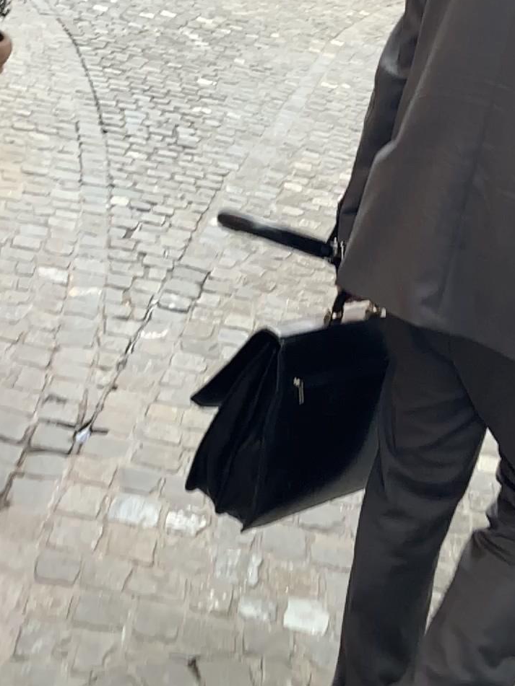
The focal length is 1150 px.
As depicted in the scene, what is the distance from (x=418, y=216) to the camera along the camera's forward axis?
4.51 ft

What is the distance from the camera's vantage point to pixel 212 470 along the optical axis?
167cm

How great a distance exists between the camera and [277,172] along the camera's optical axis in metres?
4.56

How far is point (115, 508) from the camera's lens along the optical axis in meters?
2.35

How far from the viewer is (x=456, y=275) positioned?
55.4 inches

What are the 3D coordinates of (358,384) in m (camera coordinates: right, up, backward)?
(0.15, -0.06, -1.69)

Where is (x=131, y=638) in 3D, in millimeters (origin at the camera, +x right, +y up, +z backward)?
(-210, -492, -2016)

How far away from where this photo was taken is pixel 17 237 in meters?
3.49

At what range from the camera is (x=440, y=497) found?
1.70 m

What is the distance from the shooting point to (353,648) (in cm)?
168

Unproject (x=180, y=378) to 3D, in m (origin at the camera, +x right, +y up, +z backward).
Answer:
(-0.19, -0.09, -2.96)

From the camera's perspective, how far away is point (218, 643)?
2.05 meters
